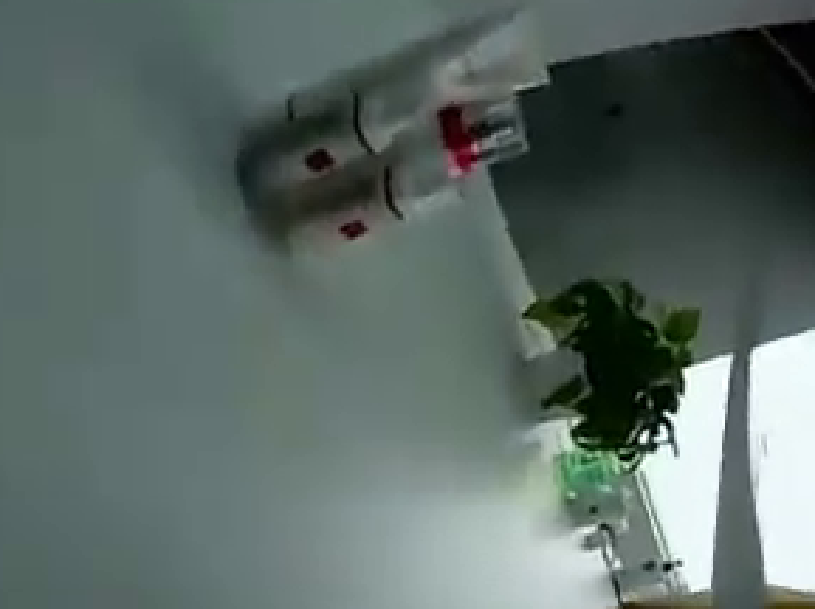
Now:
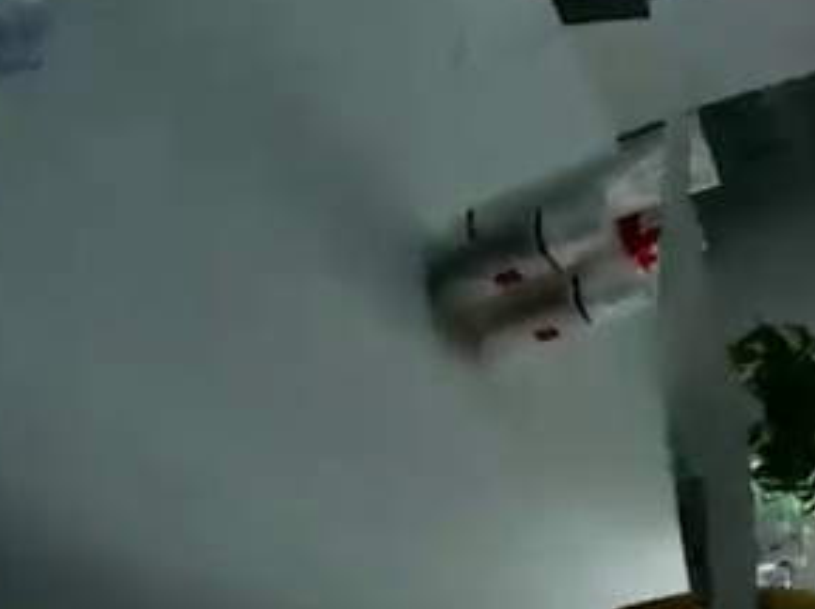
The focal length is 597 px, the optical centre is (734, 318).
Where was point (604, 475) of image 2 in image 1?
[412, 406]
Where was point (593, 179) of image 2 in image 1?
[419, 61]
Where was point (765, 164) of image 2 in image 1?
[606, 141]
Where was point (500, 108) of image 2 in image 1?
[344, 16]
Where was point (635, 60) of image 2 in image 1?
[489, 12]
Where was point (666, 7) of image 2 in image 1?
out of view
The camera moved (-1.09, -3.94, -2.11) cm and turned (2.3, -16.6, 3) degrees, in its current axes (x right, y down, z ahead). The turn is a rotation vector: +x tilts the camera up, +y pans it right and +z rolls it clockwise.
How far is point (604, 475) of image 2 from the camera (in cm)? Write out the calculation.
Match in image 1: (412, 406)
Lens distortion: too large to triangulate
Depth: about 53.1 cm
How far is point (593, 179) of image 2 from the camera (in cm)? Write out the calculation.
Match in image 1: (419, 61)
Lens distortion: too large to triangulate
Depth: about 33.3 cm
